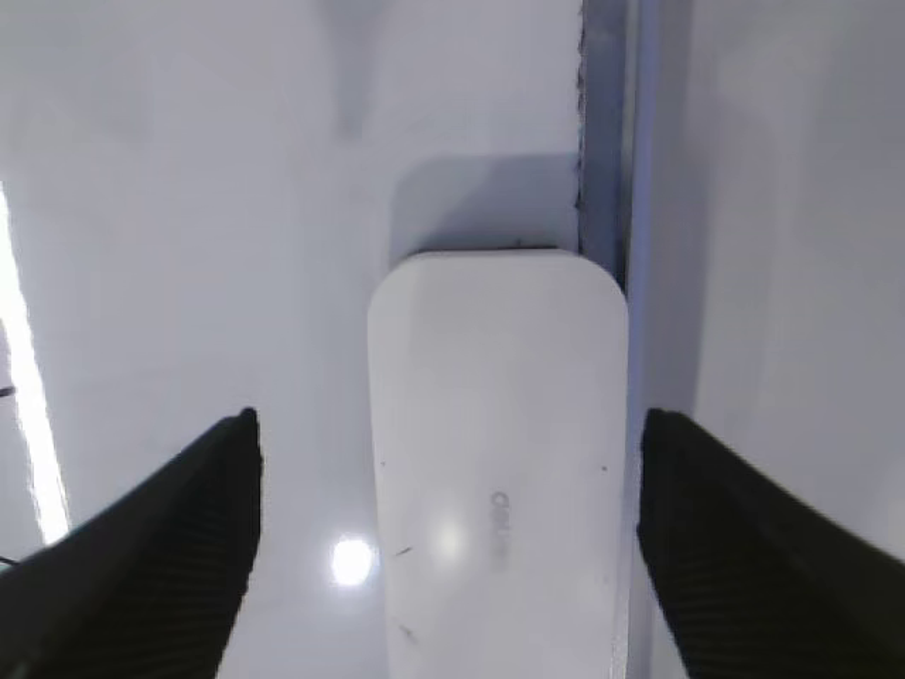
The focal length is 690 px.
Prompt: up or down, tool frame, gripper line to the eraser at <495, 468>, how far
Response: Shift 3.1 cm down to line up.

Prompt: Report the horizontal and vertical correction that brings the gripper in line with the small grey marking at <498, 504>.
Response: The move is 1.3 cm right and 4.1 cm down.

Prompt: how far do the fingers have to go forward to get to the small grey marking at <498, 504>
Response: Around 3.7 cm to go.

